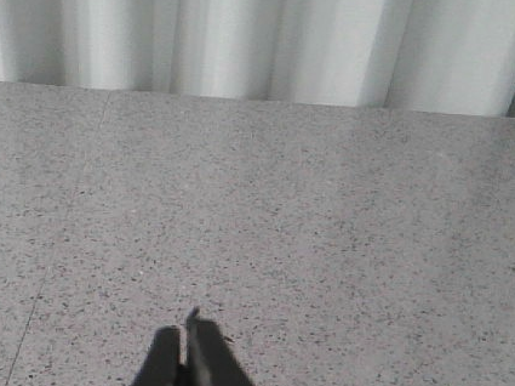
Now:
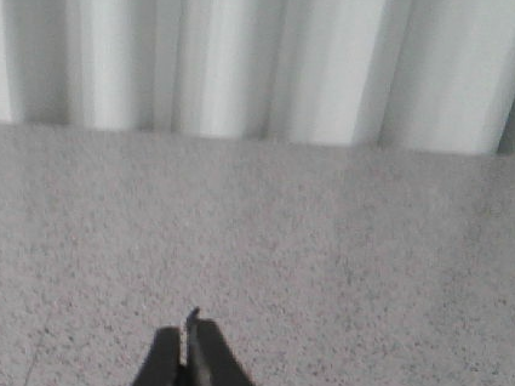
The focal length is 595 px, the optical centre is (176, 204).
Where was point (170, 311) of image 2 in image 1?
[168, 277]
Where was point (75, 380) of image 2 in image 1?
[69, 348]
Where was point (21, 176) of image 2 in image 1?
[14, 137]
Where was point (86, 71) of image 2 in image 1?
[82, 26]
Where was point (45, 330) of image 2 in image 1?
[38, 296]
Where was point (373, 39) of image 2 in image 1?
out of view
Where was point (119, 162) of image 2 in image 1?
[116, 122]
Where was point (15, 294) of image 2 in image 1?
[7, 259]
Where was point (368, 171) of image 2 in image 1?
[375, 134]
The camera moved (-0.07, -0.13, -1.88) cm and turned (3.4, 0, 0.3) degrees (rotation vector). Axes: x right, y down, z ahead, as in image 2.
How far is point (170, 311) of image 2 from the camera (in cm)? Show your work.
Match in image 1: (168, 277)
Lens distortion: small
Without the rotation = (168, 277) rotated by (-3.4, 0, -0.3) degrees = (168, 313)
Shift in x = 168 - 170 = -2 px, too small to triangulate
Depth ~ 42.3 cm
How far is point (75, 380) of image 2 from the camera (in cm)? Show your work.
Match in image 1: (69, 348)
Lens distortion: small
Without the rotation = (69, 348) rotated by (-3.4, 0, -0.3) degrees = (68, 387)
Shift in x = 68 - 75 = -7 px, too small to triangulate
Depth ~ 36.5 cm
